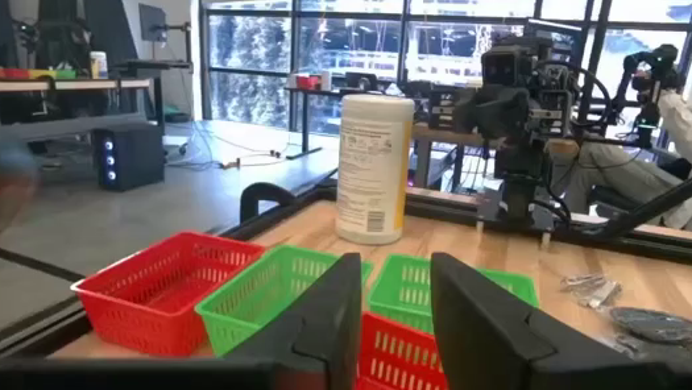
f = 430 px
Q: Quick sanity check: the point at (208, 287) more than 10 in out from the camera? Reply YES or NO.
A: YES
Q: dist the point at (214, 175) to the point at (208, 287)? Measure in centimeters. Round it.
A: 371 cm
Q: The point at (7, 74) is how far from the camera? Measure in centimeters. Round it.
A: 294 cm
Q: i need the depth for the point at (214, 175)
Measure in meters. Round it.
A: 4.03 m
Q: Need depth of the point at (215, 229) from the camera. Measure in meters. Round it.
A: 2.84 m
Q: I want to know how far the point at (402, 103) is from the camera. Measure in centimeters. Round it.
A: 59 cm
